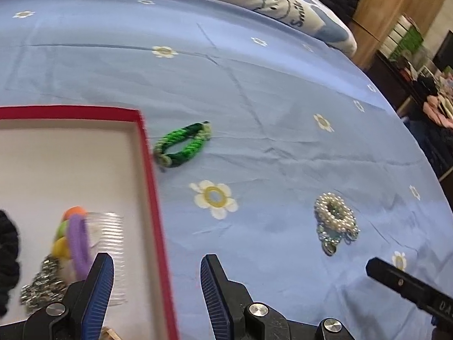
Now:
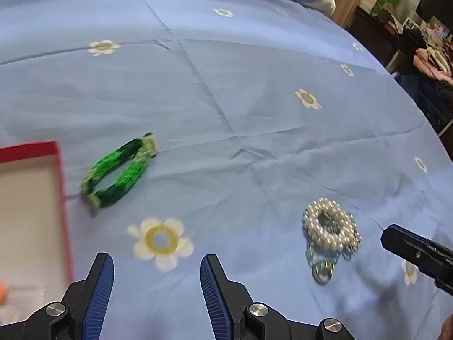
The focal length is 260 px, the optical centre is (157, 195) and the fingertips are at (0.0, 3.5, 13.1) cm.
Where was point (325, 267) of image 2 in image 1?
[331, 242]
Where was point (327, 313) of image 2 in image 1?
[333, 279]
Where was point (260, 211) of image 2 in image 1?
[284, 192]
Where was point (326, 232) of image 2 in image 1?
[333, 216]
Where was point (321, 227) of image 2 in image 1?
[329, 211]
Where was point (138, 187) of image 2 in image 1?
[197, 158]
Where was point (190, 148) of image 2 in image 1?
[234, 139]
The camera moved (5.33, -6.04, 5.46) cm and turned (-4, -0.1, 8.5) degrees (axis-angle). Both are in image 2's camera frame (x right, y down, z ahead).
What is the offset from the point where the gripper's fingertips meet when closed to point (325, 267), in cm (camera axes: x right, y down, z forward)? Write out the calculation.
Match in image 1: (331, 242)
Lens distortion: too large to triangulate
Depth by eye: about 20.2 cm
Right of the camera: about 16.0 cm
Down from the camera: about 6.8 cm
From the fingertips = (right, down, depth) - fingertips = (16.0, 6.8, 20.2) - (0.0, 3.5, 13.1) = (16.0, 3.3, 7.1) cm
Between the fingers? no
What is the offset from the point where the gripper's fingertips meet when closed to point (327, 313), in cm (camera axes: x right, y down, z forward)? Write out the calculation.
Match in image 1: (333, 279)
Lens distortion: too large to triangulate
Depth by eye: about 17.9 cm
Right of the camera: about 15.4 cm
Down from the camera: about 10.6 cm
From the fingertips = (right, down, depth) - fingertips = (15.4, 10.6, 17.9) - (0.0, 3.5, 13.1) = (15.4, 7.1, 4.8) cm
Between the fingers? no
